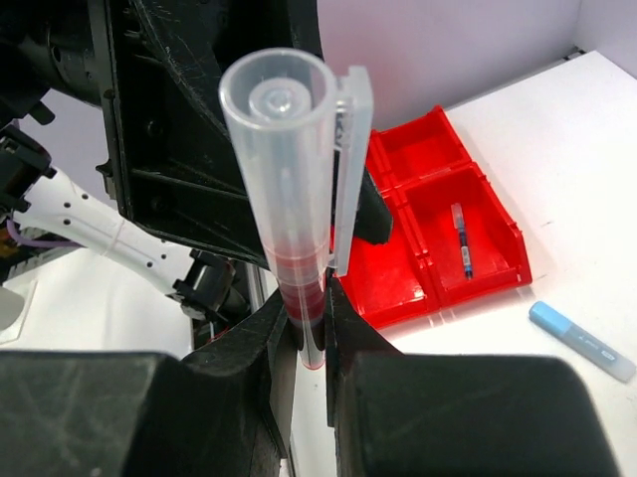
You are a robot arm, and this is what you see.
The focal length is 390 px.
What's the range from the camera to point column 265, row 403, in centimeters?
7.6 cm
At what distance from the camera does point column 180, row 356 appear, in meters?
0.624 m
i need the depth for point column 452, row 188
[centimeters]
58.0 cm
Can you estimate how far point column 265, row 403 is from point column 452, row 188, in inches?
21.7 in
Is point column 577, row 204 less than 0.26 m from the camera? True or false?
False
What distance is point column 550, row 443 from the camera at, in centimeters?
3.0 cm
